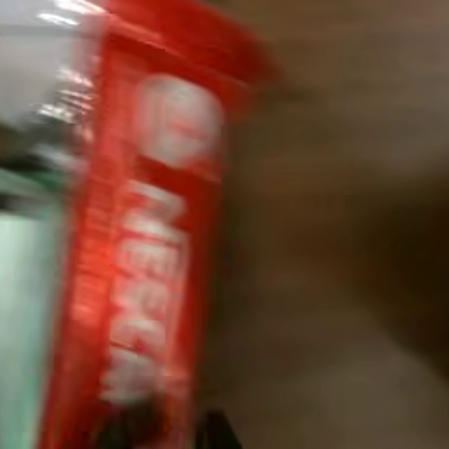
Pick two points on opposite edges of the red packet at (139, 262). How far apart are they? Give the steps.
Actual size ≈ 2.5 cm
Edges: (70, 250), (207, 274)
Size in the image = √((207 − 70)² + (274 − 250)²) = 139 px
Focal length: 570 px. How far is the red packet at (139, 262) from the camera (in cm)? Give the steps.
Distance from the camera = focal length × actual size / size in the image = 570 × 2.5 / 139 = 10.3 cm
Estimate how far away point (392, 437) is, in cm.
17.4
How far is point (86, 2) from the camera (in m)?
0.121
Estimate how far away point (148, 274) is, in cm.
9.8
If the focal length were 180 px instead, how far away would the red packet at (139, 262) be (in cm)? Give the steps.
Distance from the camera = focal length × actual size / size in the image = 180 × 2.5 / 139 = 3.2 cm
